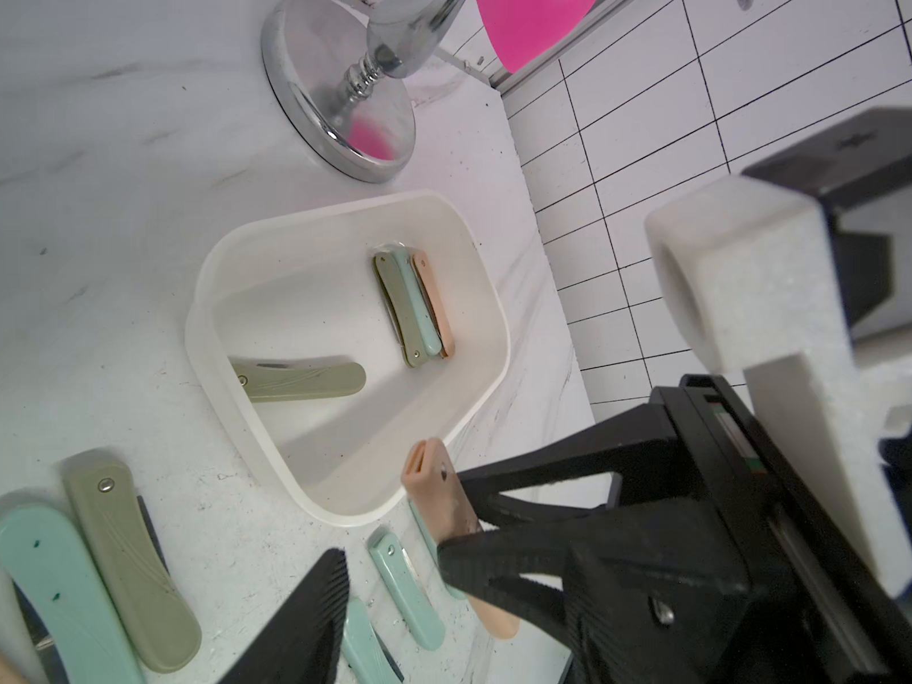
* **the white storage box at [300, 297] sideways distance from gripper (m; count right as positive):** -0.10
* **the olive knife at [300, 383] L-R distance from jaws (m; use signs: + is right):** -0.10
* **the white storage box at [300, 297] forward separation from the jaw tips along the tool axis (m):** 0.20
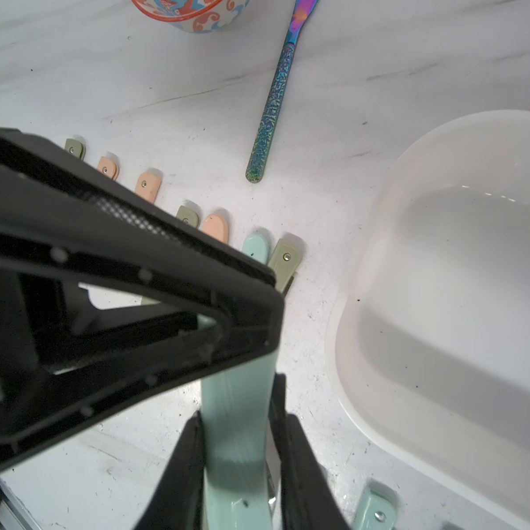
* **the iridescent spoon at [276, 96] forward separation from the jaw tips along the tool axis (m):** 0.21
